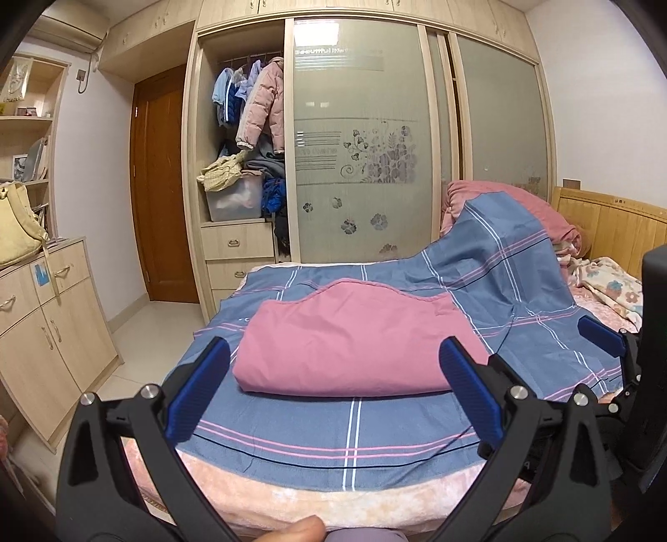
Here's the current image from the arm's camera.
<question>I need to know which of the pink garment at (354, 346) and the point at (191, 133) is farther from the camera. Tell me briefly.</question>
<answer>Looks like the point at (191, 133).</answer>
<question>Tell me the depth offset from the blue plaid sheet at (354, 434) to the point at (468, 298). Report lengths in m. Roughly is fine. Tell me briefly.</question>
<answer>Just about 0.48 m.</answer>
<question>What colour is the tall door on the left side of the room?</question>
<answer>Brown</answer>
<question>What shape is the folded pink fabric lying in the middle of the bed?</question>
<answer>It is roughly a wide rectangle with an uneven top edge.</answer>
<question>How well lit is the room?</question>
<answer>Bright and evenly lit</answer>
